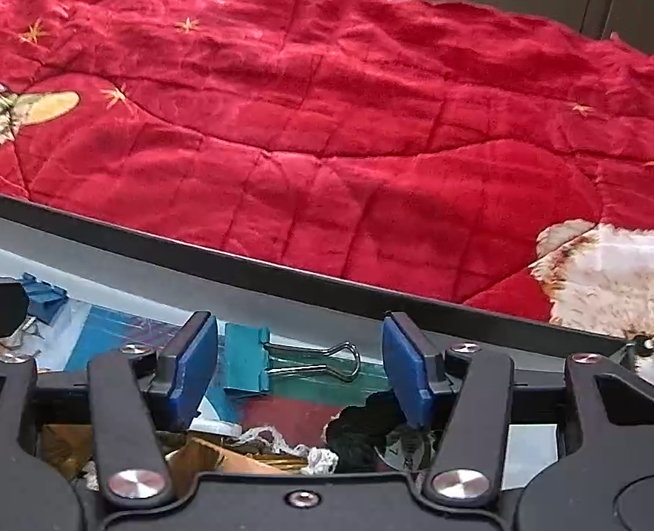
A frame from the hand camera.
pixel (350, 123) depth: 11.9 inches
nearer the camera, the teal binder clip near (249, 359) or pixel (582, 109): The teal binder clip near (249, 359)
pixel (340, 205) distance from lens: 10.3 inches
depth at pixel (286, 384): 7.7 inches
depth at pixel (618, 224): 10.3 inches
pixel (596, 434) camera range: 2.6 inches
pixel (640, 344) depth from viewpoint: 8.5 inches
